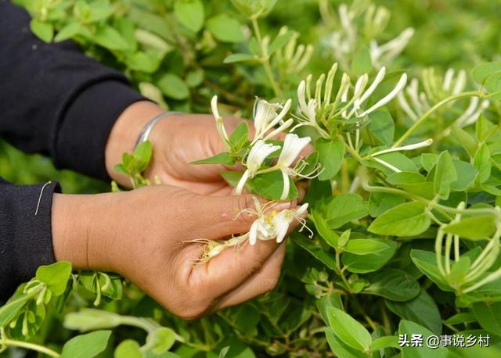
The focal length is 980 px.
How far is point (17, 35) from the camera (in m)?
0.747
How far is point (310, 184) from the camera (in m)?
0.568
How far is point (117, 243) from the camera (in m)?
0.553
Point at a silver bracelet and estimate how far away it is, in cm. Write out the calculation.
Location: (150, 127)
Edge pixels: (132, 149), (181, 112)
Size in pixels = sqrt((181 - 132)^2 + (149 - 112)^2) = 61 px
Actual size ≈ 4.2 cm
Depth = focal length * actual size / size in pixels = 980 * 4.2 / 61 = 67.5 cm
